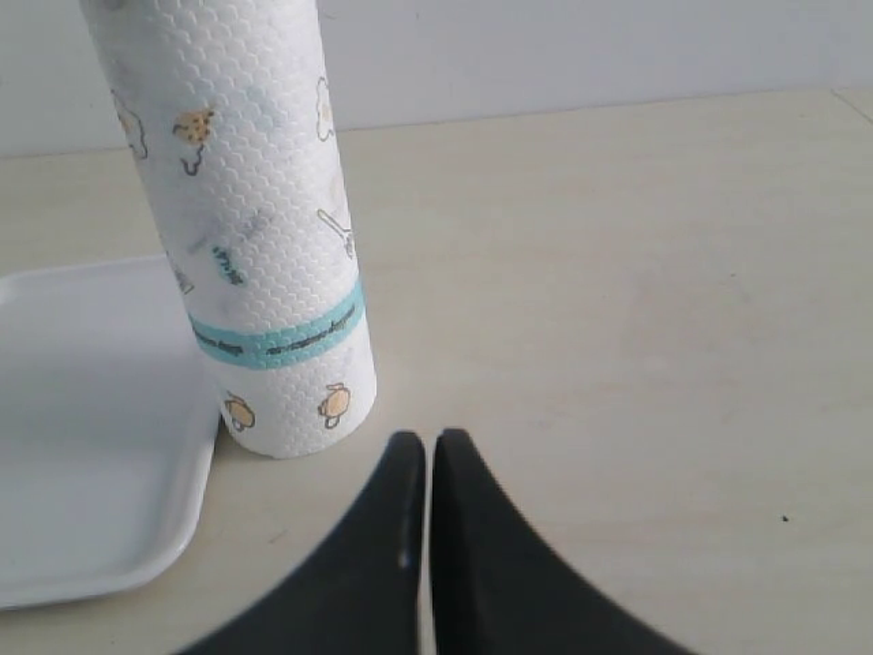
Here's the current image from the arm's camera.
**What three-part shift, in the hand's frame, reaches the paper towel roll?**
left 6.9cm, up 0.5cm, forward 15.5cm

